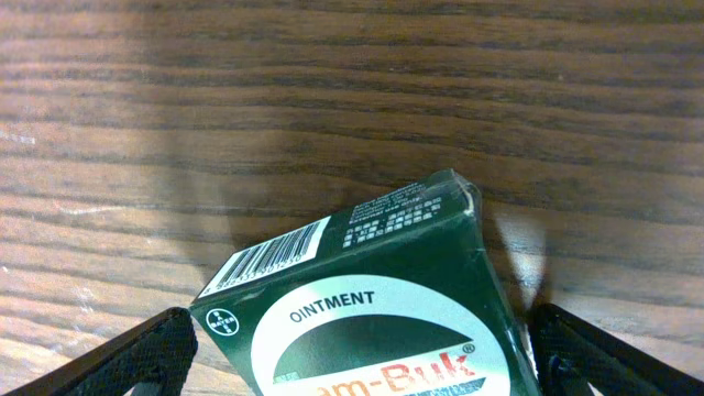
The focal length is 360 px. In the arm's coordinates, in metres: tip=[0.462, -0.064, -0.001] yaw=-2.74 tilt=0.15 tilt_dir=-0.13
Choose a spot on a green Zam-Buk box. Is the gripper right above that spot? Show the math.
Green Zam-Buk box: pixel (355, 308)
Spot straight below the gripper: (351, 324)
Gap right in the picture ≈ 0.003 m
Gap up in the picture ≈ 0.020 m
Picture right, in the arm's axes = (cos(yaw), sin(yaw)) = (cos(-2.74), sin(-2.74)) = (-0.920, -0.391)
Picture up, in the arm's axes = (-sin(yaw), cos(yaw)) = (0.391, -0.920)
Move = gap right × picture right + gap up × picture up = 0.003 × (-0.920, -0.391) + 0.020 × (0.391, -0.920) = (0.005, -0.020) m
Target = tip + move = (0.462, -0.064) + (0.005, -0.020) = (0.467, -0.084) m
Length of the move = √(0.005² + (-0.020)²) = 0.021 m
Lined up (within 0.02 m)? 0.021 ≥ 0.02, so no
